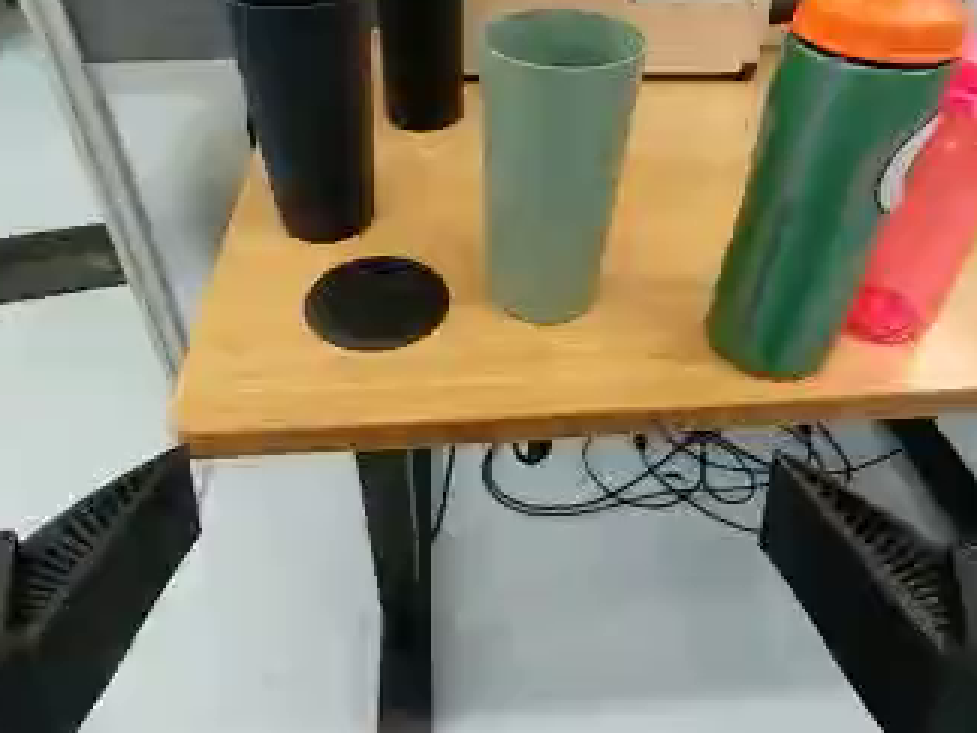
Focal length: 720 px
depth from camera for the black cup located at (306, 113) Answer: ~17.4 in
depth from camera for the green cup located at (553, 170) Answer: ~14.7 in
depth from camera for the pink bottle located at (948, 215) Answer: ~15.0 in
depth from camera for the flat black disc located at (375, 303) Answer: ~18.1 in
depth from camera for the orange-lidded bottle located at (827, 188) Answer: ~13.1 in
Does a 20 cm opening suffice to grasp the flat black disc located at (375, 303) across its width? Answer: yep
